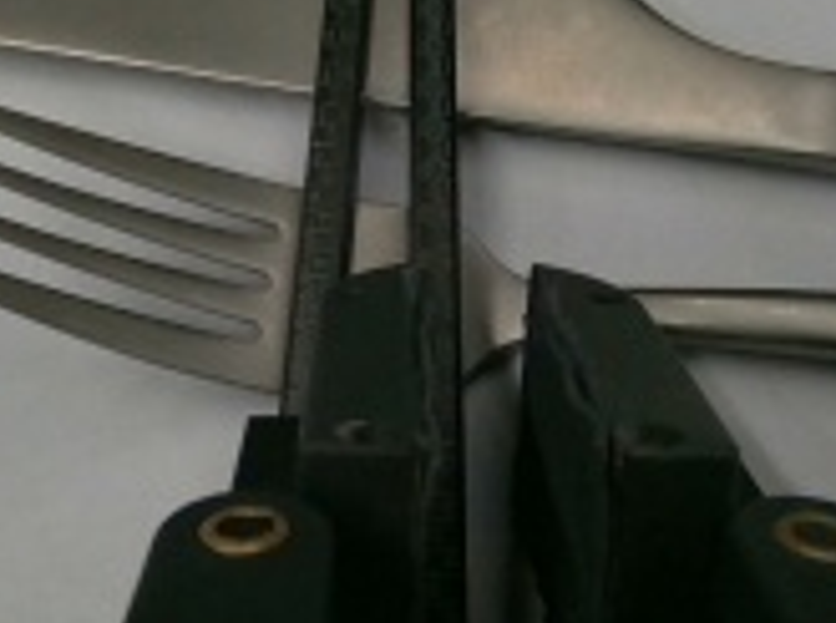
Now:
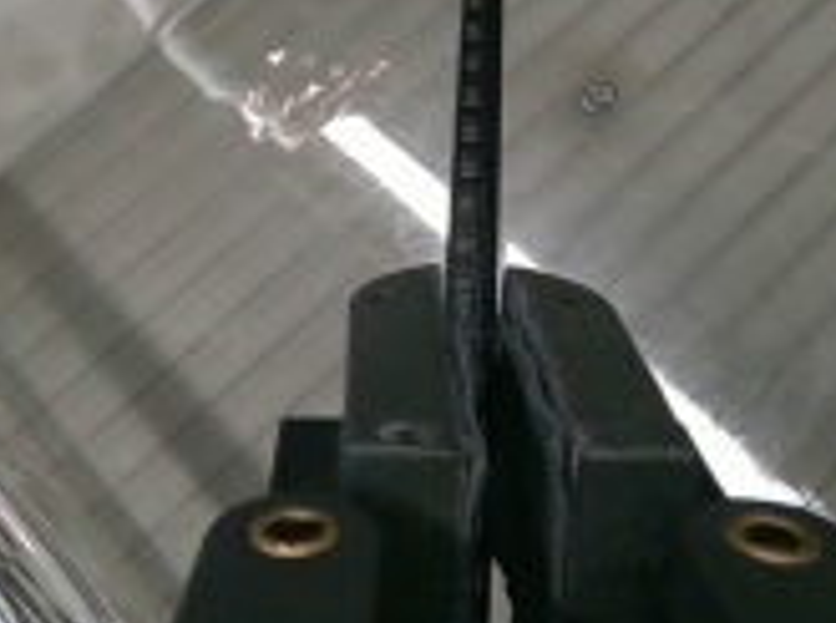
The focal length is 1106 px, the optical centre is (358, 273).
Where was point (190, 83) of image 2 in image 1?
out of view
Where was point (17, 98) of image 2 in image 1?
out of view
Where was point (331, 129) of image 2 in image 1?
out of view
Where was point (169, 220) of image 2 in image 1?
out of view
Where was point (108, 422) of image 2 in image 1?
out of view
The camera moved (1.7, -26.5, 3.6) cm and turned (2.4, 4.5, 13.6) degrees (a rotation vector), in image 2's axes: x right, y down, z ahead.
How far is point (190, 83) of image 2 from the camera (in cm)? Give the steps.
In image 1: out of view, so can't triangulate
Estimated depth: about 22.1 cm
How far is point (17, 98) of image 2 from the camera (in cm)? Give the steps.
In image 1: out of view, so can't triangulate
Estimated depth: about 21.1 cm
